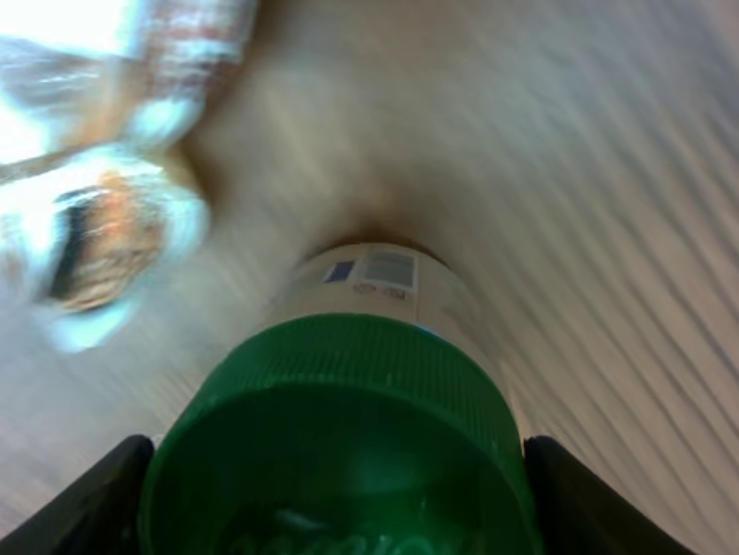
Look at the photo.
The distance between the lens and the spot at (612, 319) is 0.163 meters.
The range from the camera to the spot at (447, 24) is 0.131 meters.
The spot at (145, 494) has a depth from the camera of 0.077 meters.
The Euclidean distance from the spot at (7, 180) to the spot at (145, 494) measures 0.104 meters.
